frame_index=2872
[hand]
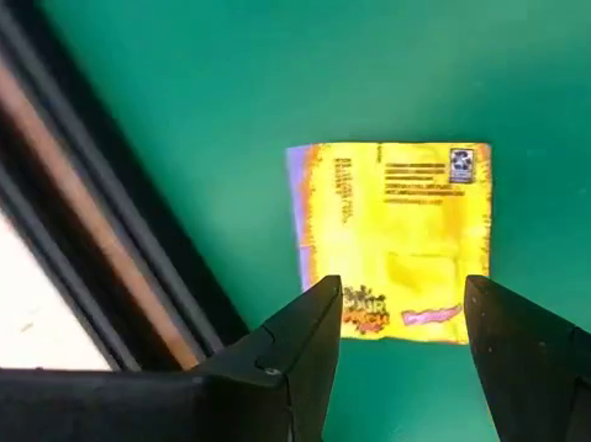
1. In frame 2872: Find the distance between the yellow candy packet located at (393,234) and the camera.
About 152 millimeters.
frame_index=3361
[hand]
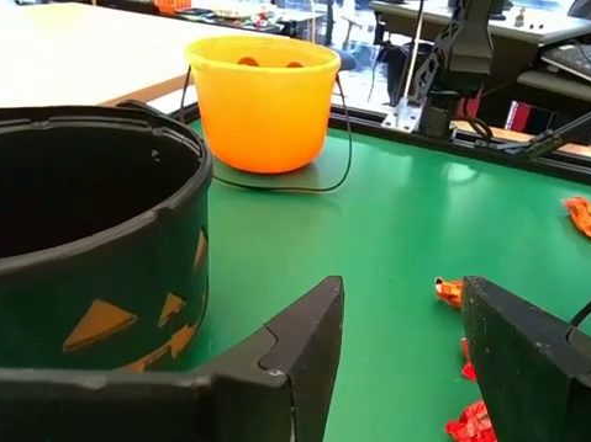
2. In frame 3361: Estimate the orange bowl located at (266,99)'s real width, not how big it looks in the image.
About 149 millimeters.
